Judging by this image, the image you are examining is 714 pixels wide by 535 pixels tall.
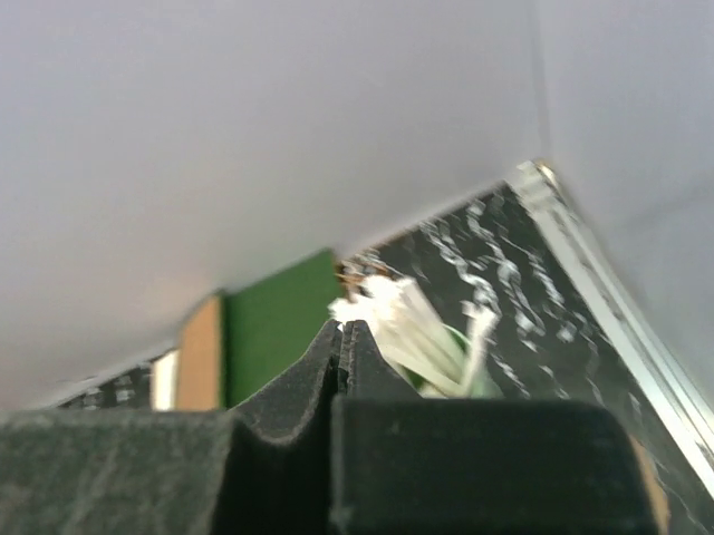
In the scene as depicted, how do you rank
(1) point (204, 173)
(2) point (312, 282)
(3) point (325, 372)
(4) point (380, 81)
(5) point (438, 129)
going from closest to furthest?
(3) point (325, 372), (4) point (380, 81), (1) point (204, 173), (5) point (438, 129), (2) point (312, 282)

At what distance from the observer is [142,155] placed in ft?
1.655

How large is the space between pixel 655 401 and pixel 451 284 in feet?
0.856

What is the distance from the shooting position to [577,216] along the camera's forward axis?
2.053 feet

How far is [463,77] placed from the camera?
52.8 cm

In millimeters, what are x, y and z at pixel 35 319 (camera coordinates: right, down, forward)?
(-433, 70, 655)

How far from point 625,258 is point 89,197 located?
1.955 ft

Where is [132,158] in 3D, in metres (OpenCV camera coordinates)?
(-0.232, -0.112, 0.505)

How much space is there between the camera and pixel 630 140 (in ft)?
1.347

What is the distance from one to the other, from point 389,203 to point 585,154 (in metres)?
0.249

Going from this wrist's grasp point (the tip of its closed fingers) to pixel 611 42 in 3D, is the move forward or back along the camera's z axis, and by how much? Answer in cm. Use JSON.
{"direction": "forward", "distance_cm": 22.3}

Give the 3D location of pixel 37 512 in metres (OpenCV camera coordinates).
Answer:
(-0.019, 0.015, 0.029)

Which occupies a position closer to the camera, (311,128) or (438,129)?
(311,128)

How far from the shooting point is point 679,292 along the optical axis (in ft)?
1.449

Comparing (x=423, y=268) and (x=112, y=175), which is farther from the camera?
(x=423, y=268)

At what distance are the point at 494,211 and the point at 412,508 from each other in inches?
25.90

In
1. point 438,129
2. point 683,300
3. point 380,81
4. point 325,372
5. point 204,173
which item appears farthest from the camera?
point 438,129

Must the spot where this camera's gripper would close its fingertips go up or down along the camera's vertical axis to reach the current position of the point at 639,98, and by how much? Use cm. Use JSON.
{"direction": "up", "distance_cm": 15.1}

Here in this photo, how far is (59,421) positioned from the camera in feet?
0.108

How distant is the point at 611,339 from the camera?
1.738 feet

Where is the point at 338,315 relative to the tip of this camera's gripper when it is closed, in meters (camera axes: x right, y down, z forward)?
(-0.012, 0.023, 0.267)

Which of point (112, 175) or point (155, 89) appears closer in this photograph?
point (155, 89)

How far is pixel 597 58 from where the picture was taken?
40.5 centimetres

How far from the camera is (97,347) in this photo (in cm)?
74.1

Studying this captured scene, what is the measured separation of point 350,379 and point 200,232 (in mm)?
555

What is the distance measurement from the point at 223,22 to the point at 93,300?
1.385 ft

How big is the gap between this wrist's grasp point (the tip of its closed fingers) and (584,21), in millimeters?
386
